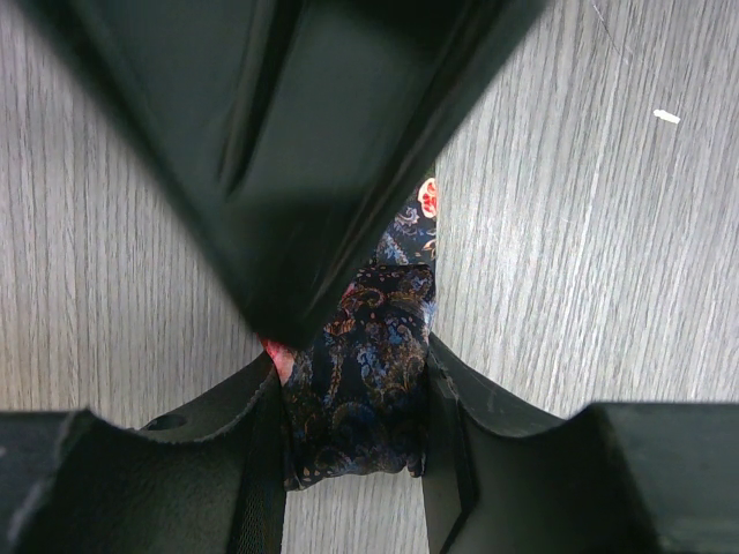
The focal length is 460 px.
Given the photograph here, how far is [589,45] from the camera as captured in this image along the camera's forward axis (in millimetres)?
138

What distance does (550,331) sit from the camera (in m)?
0.154

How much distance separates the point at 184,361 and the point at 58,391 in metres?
0.046

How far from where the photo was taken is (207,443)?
0.051 m

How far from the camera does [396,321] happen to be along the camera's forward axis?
0.373 feet

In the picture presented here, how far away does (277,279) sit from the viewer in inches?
3.02

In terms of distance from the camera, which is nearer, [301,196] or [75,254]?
[301,196]

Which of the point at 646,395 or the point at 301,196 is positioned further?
the point at 646,395

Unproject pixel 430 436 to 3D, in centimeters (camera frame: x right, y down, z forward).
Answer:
(1.3, 3.6, 10.2)

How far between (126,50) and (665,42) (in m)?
0.154

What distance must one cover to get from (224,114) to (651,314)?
0.498 feet

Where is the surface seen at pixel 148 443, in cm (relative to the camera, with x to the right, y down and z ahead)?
(-2.1, 1.5, 4.2)

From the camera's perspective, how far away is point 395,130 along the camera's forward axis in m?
0.062

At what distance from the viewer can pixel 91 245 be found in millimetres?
148

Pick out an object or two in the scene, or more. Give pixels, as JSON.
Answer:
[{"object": "tie", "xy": [359, 394]}]

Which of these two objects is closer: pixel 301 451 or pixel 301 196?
pixel 301 196

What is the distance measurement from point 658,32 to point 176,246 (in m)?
0.166

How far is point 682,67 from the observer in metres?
0.140
